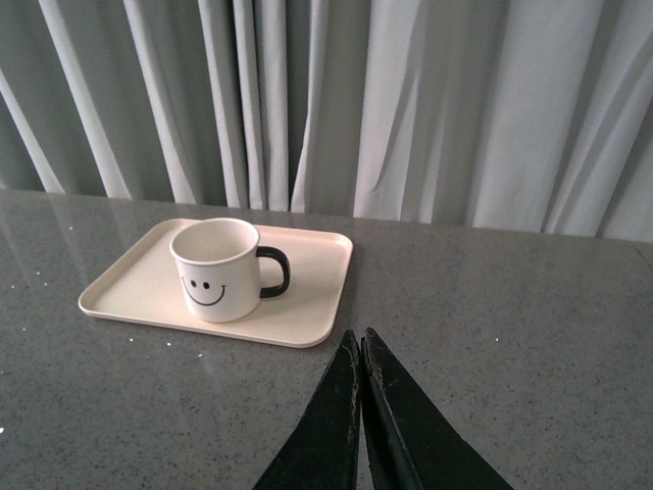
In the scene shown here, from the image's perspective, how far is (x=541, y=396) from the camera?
37.3cm

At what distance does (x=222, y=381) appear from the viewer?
1.276 ft

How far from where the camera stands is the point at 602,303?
0.484 meters

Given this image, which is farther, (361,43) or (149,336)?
(361,43)

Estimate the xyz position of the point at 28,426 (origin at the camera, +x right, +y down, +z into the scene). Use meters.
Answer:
(-0.259, 0.153, 0.349)

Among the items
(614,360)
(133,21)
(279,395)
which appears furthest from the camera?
(133,21)

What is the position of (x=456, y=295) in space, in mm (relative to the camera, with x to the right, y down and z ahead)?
(160, 56, 500)

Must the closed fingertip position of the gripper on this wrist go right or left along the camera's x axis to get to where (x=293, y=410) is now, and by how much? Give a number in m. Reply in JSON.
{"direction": "left", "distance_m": 0.038}

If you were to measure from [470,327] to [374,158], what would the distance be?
0.277 meters

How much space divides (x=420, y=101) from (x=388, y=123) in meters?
0.050

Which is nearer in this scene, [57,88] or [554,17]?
[554,17]

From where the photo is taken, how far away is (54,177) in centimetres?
73.8

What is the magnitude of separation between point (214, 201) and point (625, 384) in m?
0.636

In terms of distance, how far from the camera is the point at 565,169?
0.555m

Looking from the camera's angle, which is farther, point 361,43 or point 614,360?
point 361,43

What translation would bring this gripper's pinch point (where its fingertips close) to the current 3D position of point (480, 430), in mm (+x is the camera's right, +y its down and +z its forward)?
(123, 132, 244)

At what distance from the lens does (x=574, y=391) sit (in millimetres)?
377

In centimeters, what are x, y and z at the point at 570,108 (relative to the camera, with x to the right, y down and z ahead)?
(30.1, -17.4, 49.6)

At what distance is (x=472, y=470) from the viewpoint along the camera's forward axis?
2.32 inches

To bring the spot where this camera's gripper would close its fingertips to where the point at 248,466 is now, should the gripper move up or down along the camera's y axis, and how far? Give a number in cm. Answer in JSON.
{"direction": "down", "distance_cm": 14.9}

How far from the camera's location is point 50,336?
0.441m

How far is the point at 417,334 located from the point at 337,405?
390mm

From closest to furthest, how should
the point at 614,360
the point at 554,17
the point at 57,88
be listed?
the point at 614,360, the point at 554,17, the point at 57,88

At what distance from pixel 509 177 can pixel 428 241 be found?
0.146 meters

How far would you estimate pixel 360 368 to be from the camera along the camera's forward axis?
0.274 feet

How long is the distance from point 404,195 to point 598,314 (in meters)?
0.295

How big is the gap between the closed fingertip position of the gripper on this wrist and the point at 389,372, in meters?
0.020
